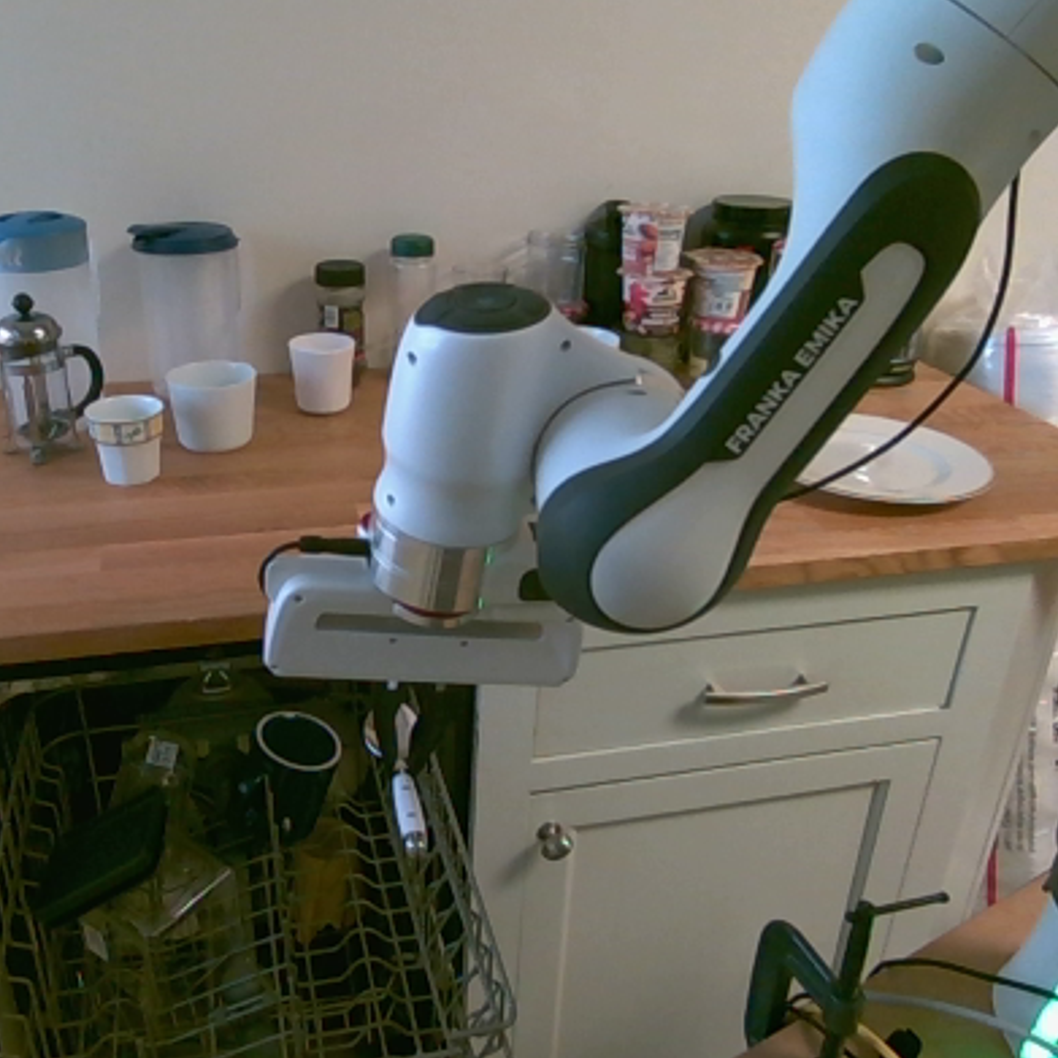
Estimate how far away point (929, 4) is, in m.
0.456
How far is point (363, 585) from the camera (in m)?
0.649
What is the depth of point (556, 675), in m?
0.695
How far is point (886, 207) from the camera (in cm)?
45.1
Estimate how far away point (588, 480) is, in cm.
51.5
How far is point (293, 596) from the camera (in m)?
0.649
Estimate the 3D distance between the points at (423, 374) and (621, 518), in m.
0.131
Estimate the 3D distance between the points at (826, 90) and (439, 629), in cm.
36.2
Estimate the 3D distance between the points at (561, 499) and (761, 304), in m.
0.126
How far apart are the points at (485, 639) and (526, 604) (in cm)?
4.6
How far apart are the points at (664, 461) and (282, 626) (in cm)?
26.9
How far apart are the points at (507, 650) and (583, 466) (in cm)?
19.0
